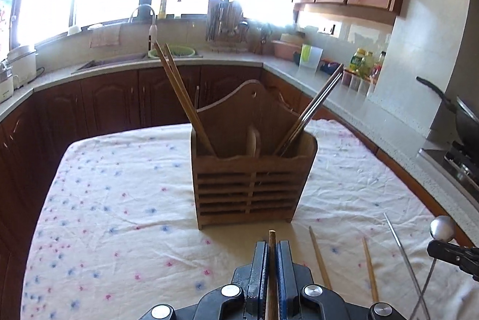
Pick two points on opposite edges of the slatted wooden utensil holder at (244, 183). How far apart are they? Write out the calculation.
True size ≈ 19.0 cm
Edges: (247, 81), (260, 221)
Size in the image = √((260 − 247)² + (221 − 81)²) = 141 px
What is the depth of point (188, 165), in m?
0.406
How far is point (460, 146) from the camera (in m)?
0.524
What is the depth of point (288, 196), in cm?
30.9
